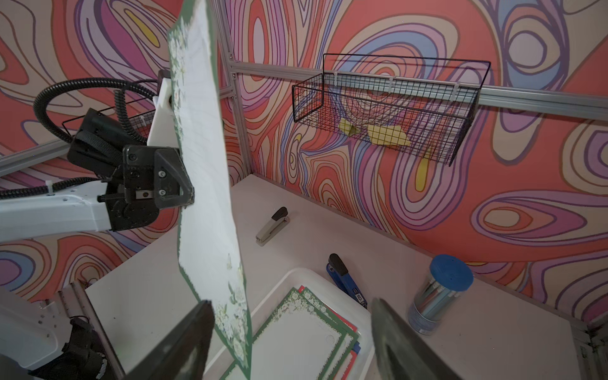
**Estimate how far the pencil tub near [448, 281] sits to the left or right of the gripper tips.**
right 0.287 metres

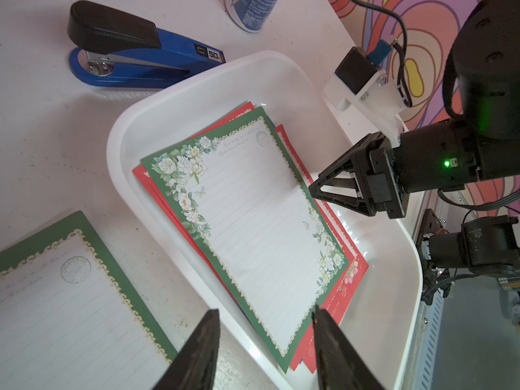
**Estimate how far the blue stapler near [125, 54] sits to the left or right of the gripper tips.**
left 0.129 metres

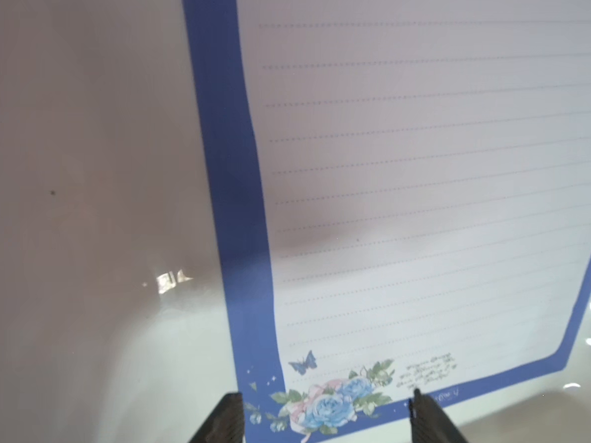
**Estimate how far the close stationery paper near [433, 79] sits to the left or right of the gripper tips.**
right 0.034 metres

